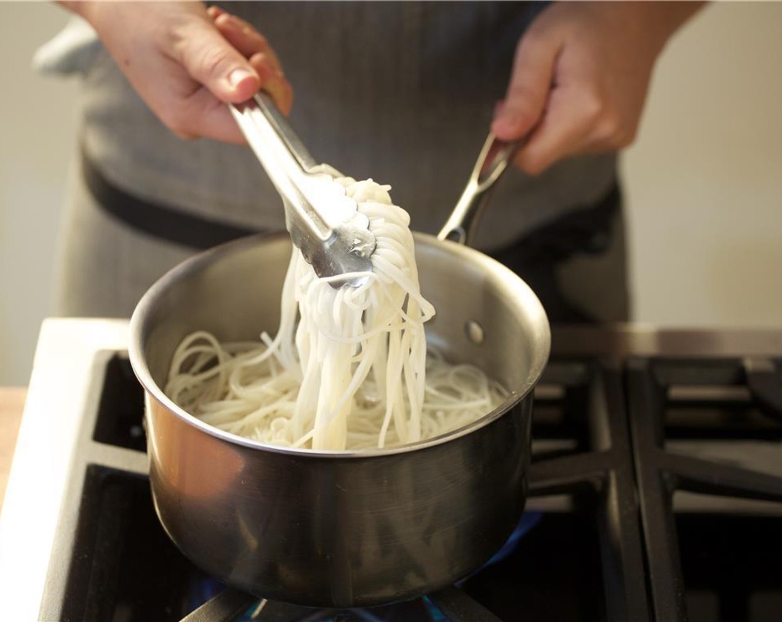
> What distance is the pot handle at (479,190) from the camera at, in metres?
0.861
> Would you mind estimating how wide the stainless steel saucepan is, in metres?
0.185
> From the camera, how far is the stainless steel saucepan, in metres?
0.682
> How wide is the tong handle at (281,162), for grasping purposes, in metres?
0.023
